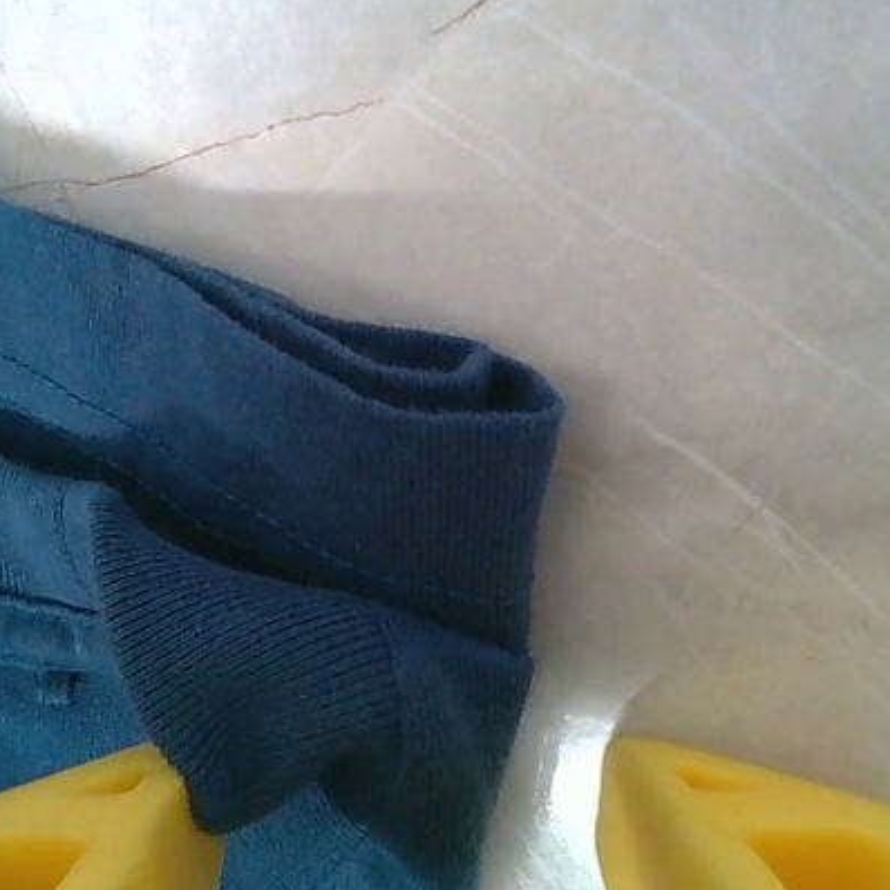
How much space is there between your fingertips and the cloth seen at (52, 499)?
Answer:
Approx. 5.3 cm.
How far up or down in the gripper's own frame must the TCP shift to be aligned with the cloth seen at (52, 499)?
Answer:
2.0 cm up.
